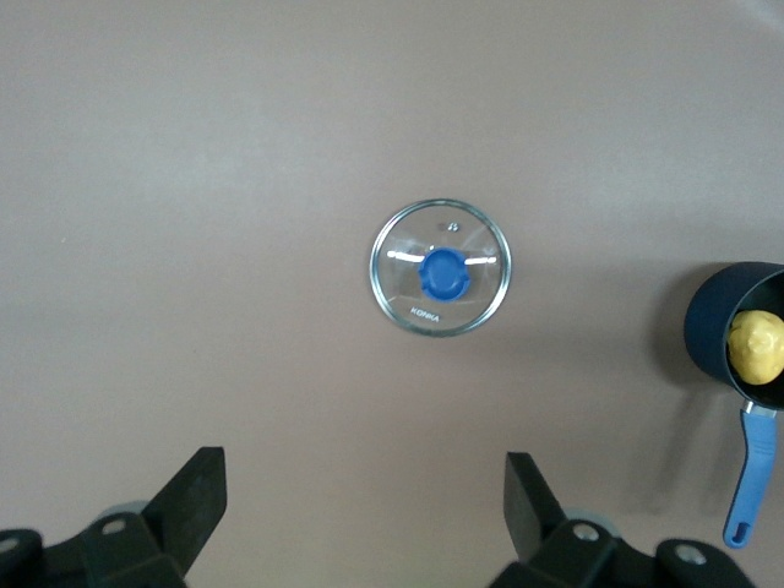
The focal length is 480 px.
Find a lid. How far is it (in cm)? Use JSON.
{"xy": [441, 266], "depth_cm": 53.9}
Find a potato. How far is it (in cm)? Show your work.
Position in the image: (757, 346)
Edge pixels: (755, 310), (755, 385)
Apparent size = 385 - 310 = 75 px
True size ~ 8.9 cm
Distance = focal length * true size / apparent size = 480 * 8.9 / 75 = 57.0 cm
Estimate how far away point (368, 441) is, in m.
0.63
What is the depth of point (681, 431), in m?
0.64
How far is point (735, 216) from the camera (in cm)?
58.7
